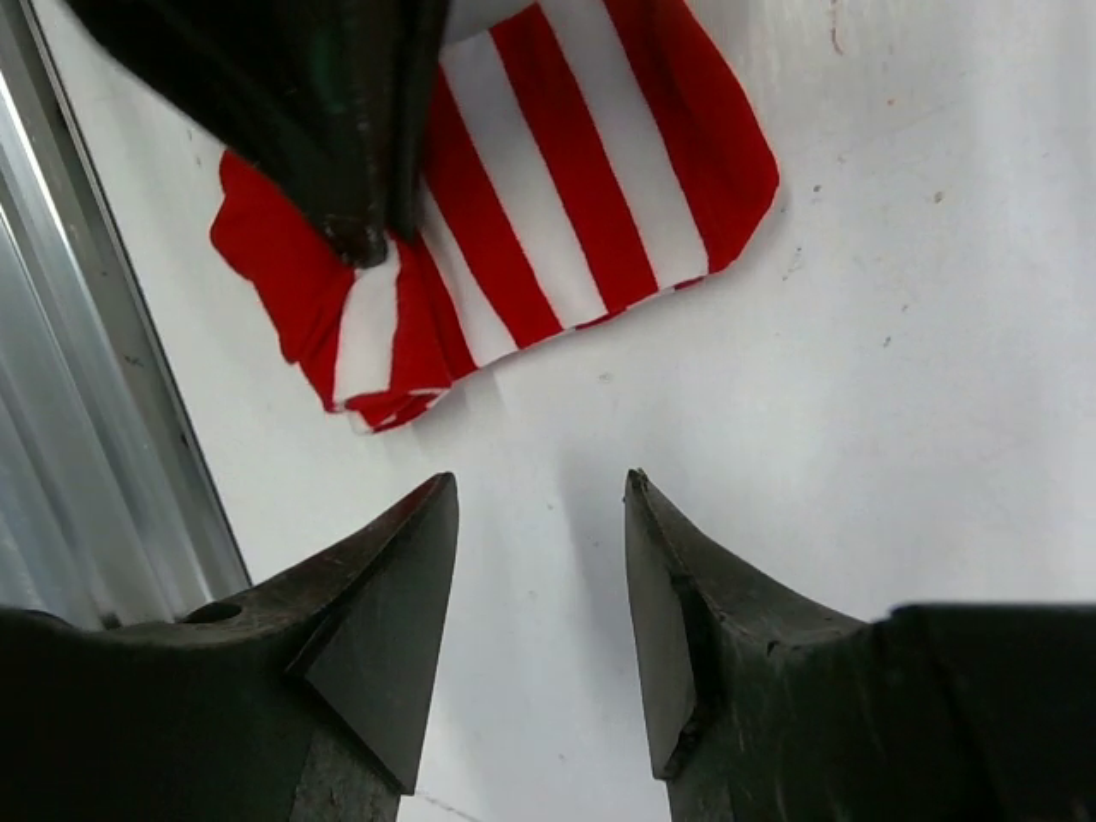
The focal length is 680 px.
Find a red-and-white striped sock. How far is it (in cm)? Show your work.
Position in the image: (600, 166)
Endpoints: (267, 311), (737, 84)
Size in the image = √((737 - 267)² + (311 - 84)²) = 522 px
Real size ≈ 13.2 cm
Depth = focal length · real size / size in the image = 680 · 13.2 / 522 = 17.2 cm
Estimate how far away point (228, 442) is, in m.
0.223
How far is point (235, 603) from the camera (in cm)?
8.0
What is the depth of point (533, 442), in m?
0.210
